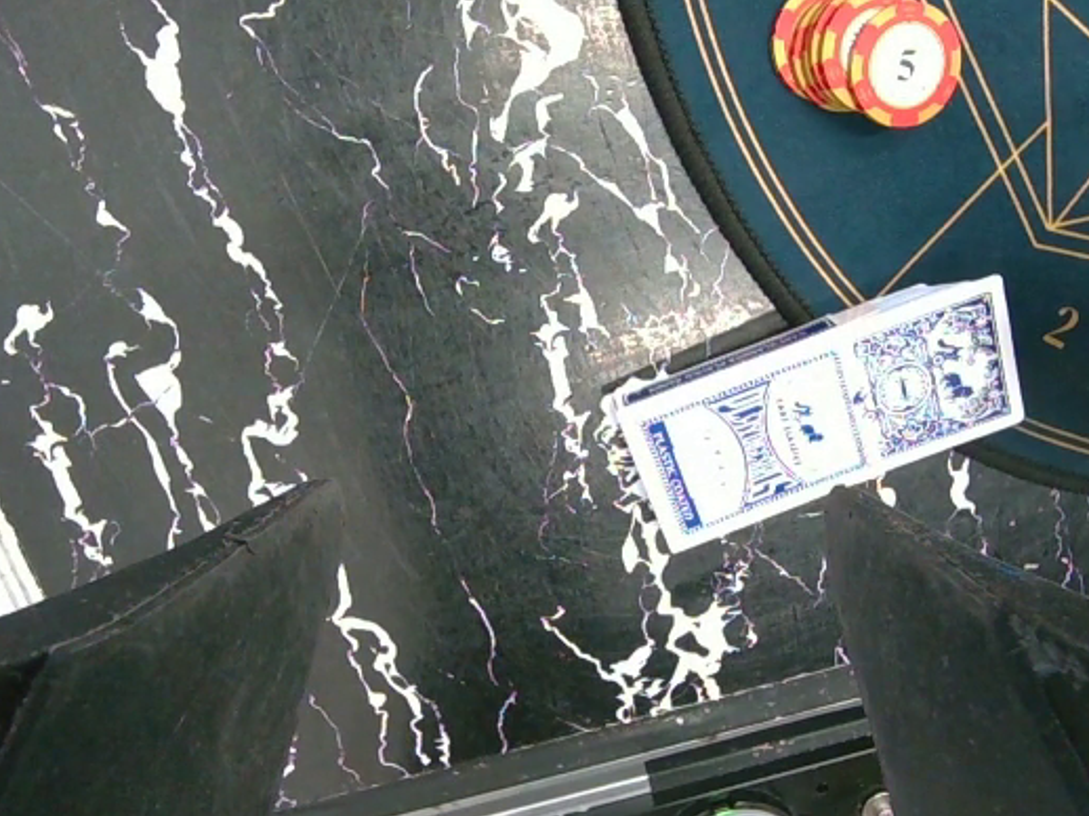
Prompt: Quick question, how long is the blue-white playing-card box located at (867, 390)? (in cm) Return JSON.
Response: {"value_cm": 14.8}

